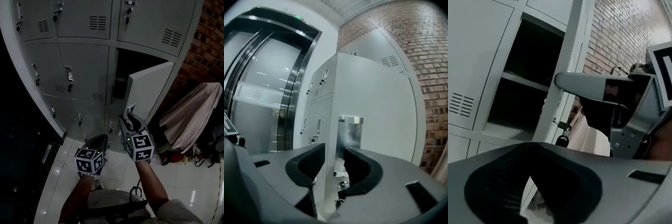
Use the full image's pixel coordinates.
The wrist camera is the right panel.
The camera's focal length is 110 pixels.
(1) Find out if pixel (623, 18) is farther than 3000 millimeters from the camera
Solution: No.
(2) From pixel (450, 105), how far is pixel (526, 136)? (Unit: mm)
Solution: 291 millimeters.
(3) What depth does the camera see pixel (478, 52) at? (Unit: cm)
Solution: 23.0 centimeters.
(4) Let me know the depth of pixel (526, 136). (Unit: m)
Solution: 0.438 meters.
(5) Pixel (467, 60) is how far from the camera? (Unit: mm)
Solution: 220 millimeters.
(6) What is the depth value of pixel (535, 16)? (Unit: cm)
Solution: 28.3 centimeters.
